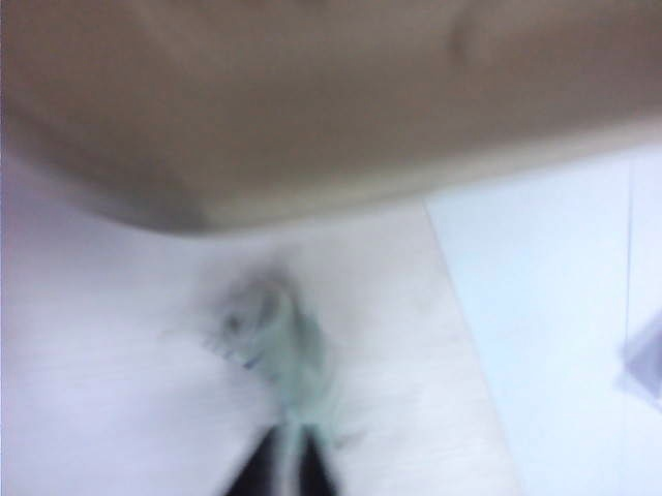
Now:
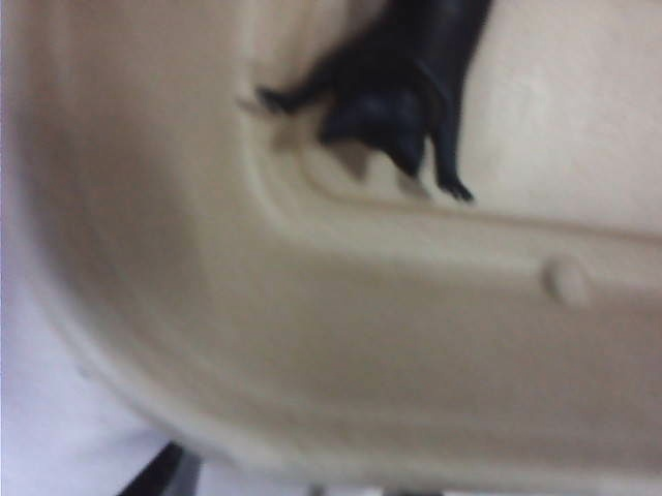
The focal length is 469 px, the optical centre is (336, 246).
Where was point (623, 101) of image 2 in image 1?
out of view
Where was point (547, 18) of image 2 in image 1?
out of view
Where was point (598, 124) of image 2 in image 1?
out of view
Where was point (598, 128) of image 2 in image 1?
out of view
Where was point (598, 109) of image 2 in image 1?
out of view
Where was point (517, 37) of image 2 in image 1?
out of view
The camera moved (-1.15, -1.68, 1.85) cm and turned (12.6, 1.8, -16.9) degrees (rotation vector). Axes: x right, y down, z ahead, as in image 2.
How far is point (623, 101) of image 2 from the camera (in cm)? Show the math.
Same point in image 1: out of view, so can't triangulate
Estimated depth: about 10.0 cm
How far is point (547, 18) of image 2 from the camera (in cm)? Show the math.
Same point in image 1: out of view, so can't triangulate
Estimated depth: about 9.6 cm
